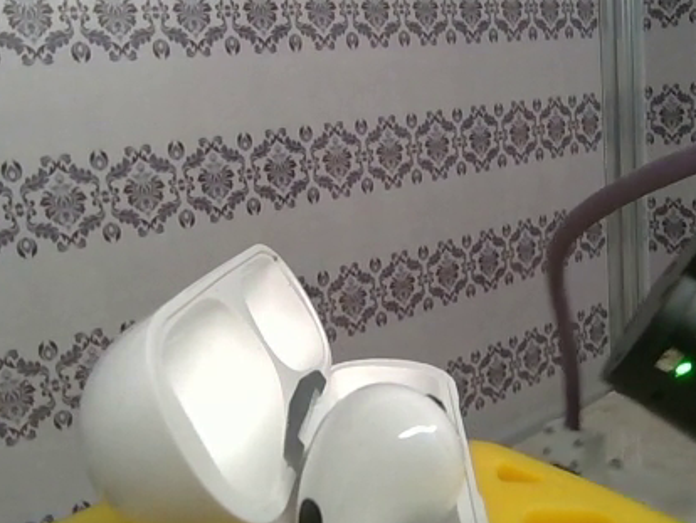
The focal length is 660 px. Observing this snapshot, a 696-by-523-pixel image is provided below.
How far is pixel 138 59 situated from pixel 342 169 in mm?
202

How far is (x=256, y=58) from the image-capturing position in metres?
0.555

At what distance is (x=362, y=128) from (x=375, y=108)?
25 mm

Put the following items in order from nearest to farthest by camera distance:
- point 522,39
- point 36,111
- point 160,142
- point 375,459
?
point 375,459 < point 36,111 < point 160,142 < point 522,39

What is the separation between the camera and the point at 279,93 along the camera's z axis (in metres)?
0.571

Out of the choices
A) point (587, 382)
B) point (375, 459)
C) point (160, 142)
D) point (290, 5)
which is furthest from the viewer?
point (587, 382)

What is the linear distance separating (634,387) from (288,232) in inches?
16.42

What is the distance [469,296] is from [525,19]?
0.312m

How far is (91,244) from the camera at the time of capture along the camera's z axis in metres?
0.506

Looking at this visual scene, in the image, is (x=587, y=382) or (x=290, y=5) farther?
(x=587, y=382)

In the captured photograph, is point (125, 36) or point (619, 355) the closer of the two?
point (619, 355)

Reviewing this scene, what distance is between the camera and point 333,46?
0.592 m

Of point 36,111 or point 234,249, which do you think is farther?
point 234,249

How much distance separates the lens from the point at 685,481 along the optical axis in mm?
632

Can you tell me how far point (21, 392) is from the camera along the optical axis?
0.495 m

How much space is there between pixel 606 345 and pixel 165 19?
0.666 m

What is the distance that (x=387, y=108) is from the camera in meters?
0.632

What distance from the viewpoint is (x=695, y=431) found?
203 millimetres

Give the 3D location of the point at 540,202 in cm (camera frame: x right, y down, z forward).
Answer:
(22.4, -6.9, 76.0)

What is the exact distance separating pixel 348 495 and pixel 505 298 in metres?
0.712

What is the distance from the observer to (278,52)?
0.565m

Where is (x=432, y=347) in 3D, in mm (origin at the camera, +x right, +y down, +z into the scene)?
(90, 90, 702)

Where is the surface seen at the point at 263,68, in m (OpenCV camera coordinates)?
(-0.072, -0.165, 0.559)
